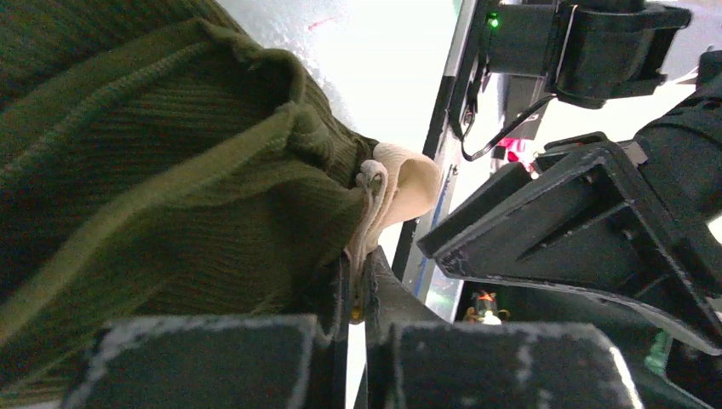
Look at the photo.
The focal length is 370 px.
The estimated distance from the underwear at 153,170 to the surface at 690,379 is 27.1 centimeters.
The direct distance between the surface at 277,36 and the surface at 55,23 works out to 5.7 centimeters.
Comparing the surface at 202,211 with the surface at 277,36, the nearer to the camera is the surface at 202,211.
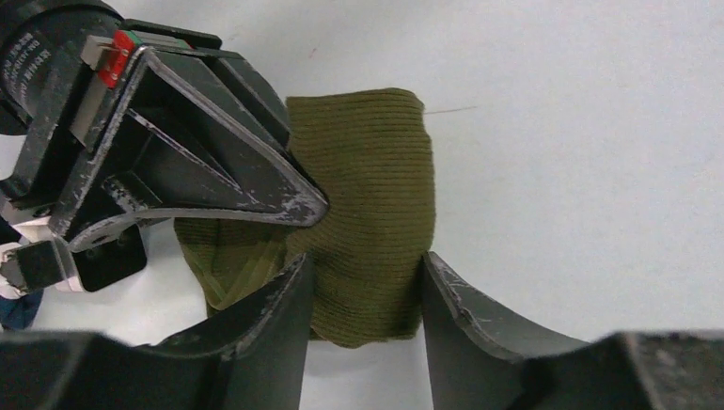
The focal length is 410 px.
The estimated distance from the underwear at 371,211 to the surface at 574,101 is 8.0 centimeters.
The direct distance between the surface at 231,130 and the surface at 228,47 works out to 11.8 centimeters.
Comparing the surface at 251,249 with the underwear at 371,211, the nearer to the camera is the underwear at 371,211.
